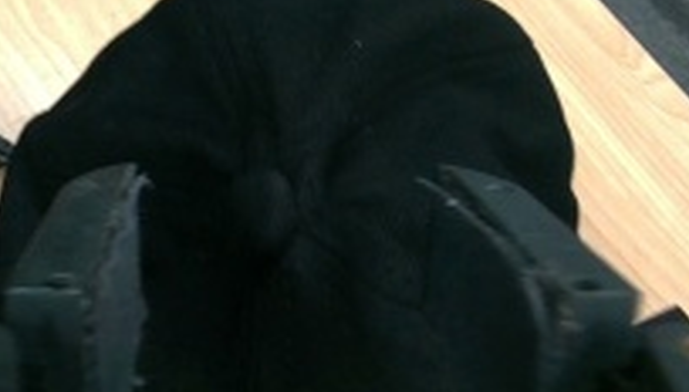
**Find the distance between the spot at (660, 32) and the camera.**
142.2 cm

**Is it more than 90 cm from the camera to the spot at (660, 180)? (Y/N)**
N

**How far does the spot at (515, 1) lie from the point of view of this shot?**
51.8 cm

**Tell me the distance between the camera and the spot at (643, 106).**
51.1 cm

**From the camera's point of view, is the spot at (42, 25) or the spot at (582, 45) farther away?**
The spot at (582, 45)

